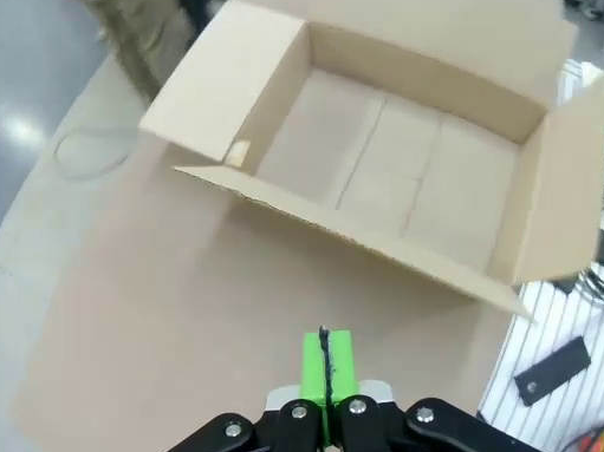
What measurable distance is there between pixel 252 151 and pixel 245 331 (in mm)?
232

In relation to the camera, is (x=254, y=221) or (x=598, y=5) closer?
(x=254, y=221)

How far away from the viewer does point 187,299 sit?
54.3cm

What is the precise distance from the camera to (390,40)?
1.713 feet

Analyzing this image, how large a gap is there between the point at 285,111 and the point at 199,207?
0.185 metres

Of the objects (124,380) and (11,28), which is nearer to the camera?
(124,380)

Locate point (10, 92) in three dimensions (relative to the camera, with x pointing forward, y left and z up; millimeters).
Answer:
(1777, 1502, 703)

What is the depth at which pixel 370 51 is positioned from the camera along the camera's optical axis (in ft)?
1.817

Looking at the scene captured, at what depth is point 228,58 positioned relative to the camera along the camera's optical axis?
20.54 inches

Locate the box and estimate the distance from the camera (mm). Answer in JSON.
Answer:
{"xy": [407, 171], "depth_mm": 581}

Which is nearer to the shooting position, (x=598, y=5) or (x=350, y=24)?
(x=350, y=24)

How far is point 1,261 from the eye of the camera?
1.495 metres

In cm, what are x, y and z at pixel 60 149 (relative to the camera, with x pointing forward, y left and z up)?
(164.4, 104.8, 34.1)

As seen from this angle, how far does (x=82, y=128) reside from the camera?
167.1cm

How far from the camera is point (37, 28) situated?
6.298 ft

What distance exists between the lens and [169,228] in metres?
0.574

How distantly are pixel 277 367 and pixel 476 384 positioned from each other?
258 mm

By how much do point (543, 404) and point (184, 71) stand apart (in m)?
0.762
